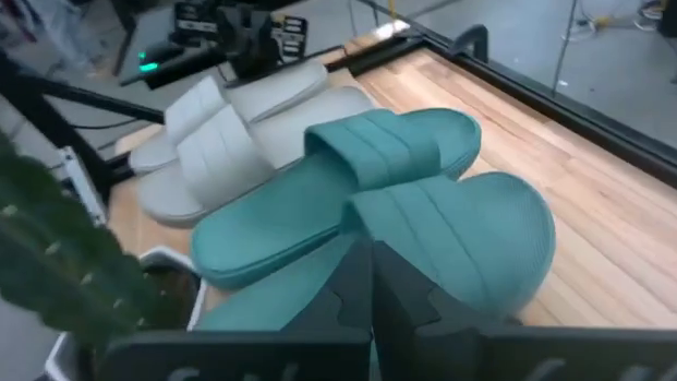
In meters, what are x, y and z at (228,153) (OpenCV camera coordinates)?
(-0.100, -0.034, 0.320)

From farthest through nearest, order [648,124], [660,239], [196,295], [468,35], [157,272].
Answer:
[648,124] > [468,35] > [660,239] > [157,272] > [196,295]

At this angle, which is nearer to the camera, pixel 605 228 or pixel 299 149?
pixel 299 149

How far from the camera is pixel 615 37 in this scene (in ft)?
6.930

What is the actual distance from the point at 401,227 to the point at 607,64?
94.04 inches

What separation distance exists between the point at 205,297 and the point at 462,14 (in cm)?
318.3

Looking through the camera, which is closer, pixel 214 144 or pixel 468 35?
pixel 214 144

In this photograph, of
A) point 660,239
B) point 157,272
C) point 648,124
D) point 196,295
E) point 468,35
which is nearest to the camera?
point 196,295

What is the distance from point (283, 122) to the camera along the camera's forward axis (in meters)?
0.381

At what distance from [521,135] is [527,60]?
2037mm

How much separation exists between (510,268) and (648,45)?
257.3cm

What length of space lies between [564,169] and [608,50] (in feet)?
7.092

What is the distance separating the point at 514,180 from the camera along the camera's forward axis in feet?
0.843

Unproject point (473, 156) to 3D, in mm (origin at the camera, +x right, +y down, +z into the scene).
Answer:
(113, -28, 295)

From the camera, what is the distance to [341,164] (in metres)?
0.306

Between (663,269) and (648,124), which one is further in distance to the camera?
(648,124)

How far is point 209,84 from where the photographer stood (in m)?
0.421

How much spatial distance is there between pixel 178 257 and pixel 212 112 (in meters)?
0.154

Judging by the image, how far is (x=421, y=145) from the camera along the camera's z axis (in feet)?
0.887

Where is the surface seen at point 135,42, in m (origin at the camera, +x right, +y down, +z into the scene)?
(-0.616, -0.450, 1.063)

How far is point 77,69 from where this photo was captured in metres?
3.772

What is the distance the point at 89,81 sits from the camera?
3.445 meters

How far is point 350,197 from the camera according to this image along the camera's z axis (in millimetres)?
230
